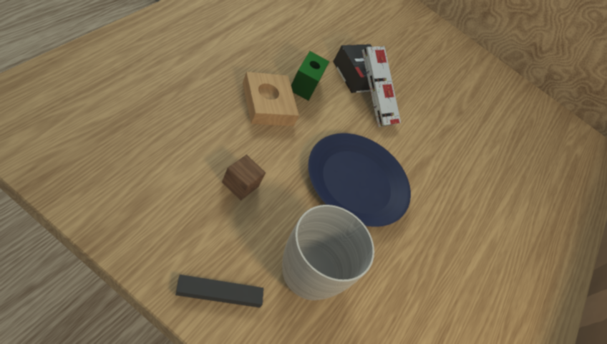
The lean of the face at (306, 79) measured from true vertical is 1°.
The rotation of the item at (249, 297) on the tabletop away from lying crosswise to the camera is 1°.
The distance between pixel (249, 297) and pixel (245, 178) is 17.5 centimetres.
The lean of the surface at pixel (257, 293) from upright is 90°.
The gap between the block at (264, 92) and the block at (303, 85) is 0.9 centimetres.
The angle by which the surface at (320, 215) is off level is 88°.
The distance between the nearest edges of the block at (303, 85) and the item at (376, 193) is 9.3 centimetres.
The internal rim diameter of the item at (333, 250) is 10.8 centimetres.
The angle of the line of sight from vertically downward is 41°.
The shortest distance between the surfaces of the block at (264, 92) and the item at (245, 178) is 10.2 centimetres.
